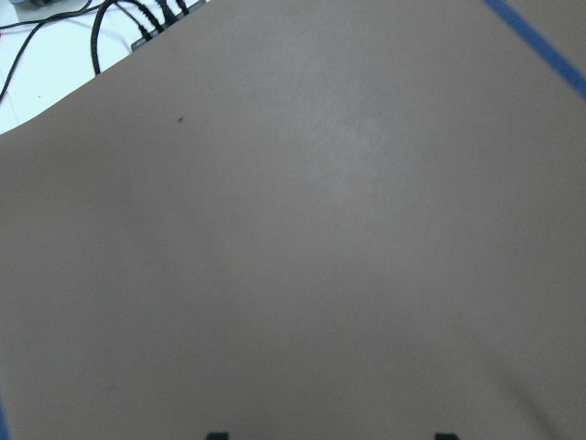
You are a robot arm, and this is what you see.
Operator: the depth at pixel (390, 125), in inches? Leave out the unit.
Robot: 10.4
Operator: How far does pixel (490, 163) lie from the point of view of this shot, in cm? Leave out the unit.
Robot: 24.5
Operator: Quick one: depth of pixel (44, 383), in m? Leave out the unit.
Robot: 0.259
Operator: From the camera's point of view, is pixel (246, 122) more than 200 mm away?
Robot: Yes
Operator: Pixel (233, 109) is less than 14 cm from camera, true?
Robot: No
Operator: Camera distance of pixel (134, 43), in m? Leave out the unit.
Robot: 0.451
